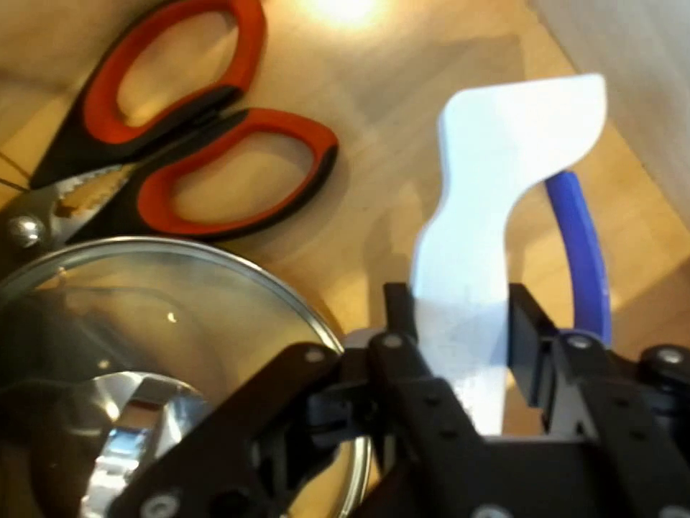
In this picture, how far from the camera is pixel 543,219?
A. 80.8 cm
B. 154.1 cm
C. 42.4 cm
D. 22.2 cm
D
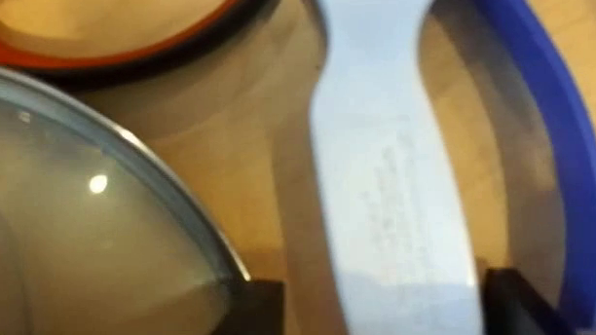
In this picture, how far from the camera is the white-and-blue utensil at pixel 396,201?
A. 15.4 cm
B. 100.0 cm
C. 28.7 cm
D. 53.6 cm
A
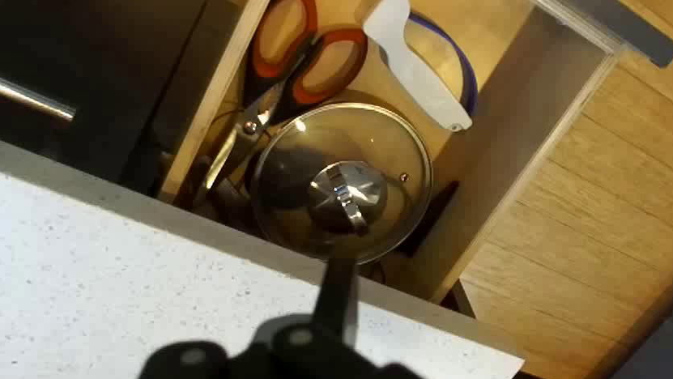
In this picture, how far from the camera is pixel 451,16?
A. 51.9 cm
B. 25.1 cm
A
